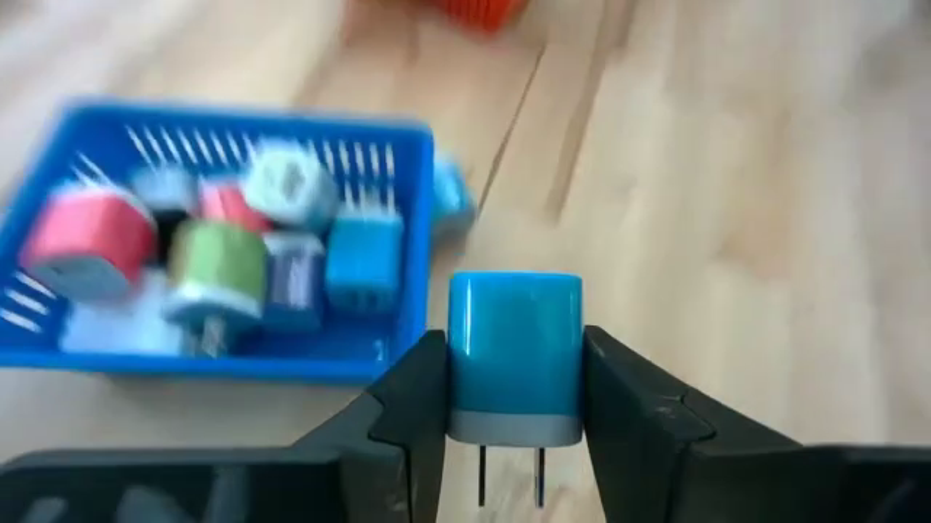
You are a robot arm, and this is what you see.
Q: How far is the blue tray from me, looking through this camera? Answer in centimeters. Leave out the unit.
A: 19.7
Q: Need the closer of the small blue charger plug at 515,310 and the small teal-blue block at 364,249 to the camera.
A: small blue charger plug
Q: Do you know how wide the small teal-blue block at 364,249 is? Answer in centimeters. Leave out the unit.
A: 3.1
